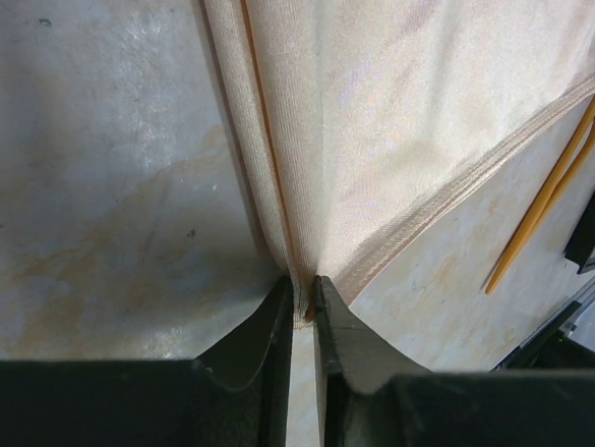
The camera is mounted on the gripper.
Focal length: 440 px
Along the viewing direction, how far away is pixel (480, 99), in meters?
0.182m.
I'd like the distance from the camera to pixel (530, 79). Report lengths in meters.
0.203m.
Let me know the depth of pixel (424, 286). Report lengths in meters.
0.231m.
How far into the scene is pixel (255, 178), counting from the camera, in meters?
0.120m.
Tell me how far into the scene pixel (522, 259) sits, measured from the camera. Report lengths in meters.
0.333m.
which of pixel (86, 136) and pixel (172, 344) does the camera see from farther away
Pixel (172, 344).
